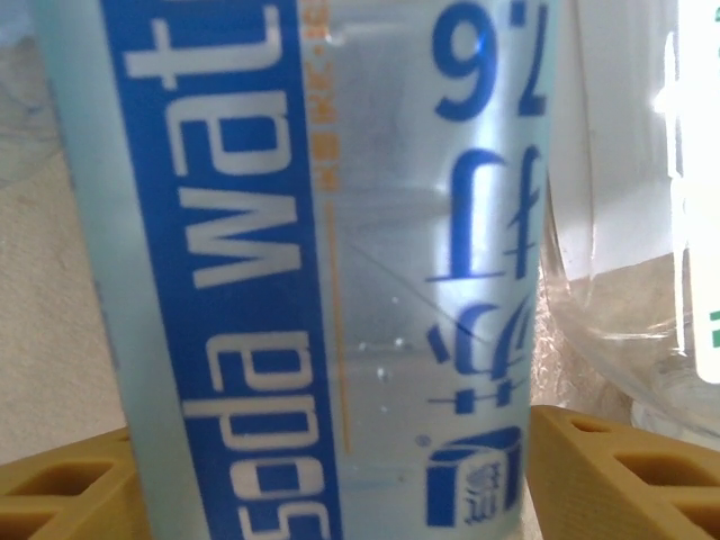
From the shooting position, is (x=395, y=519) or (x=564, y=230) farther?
(x=564, y=230)

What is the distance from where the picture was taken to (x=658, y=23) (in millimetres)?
92

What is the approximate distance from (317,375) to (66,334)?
0.257ft

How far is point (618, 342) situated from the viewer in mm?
111

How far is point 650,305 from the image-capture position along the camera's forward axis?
109 mm

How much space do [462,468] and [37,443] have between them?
0.351 ft

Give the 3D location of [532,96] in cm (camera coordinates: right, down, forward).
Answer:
(2.0, -1.9, 4.8)

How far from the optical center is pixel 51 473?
0.069m

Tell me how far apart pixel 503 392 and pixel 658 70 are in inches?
3.30

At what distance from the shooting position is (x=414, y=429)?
0.056m

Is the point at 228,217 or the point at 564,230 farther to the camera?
the point at 564,230

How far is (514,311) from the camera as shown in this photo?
0.054 metres

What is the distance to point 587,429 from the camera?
0.259 ft

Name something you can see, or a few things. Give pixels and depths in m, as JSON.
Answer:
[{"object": "blue-labelled bottle", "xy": [315, 225], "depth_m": 0.049}]

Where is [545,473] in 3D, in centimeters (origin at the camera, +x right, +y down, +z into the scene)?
(3.6, 3.9, 8.3)

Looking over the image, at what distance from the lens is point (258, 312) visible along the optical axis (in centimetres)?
5.0

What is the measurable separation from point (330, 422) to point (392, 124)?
0.036 metres
